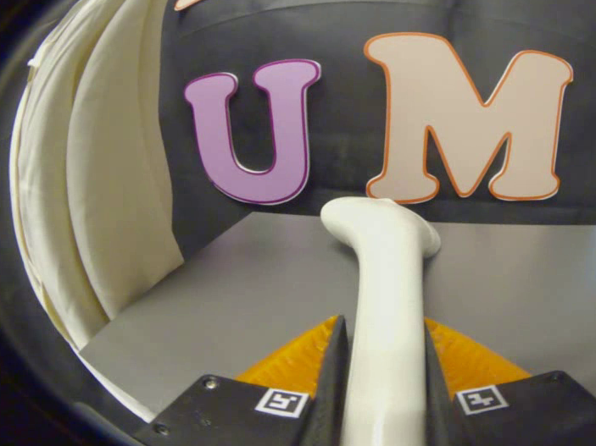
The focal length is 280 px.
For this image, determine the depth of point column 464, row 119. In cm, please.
32.6 centimetres.

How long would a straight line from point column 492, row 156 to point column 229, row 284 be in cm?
40.7 centimetres.

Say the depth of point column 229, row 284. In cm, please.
23.3 centimetres.

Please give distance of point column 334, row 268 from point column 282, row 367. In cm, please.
14.9 centimetres.

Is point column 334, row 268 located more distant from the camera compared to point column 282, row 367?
Yes.

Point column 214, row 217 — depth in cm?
56.1 centimetres.

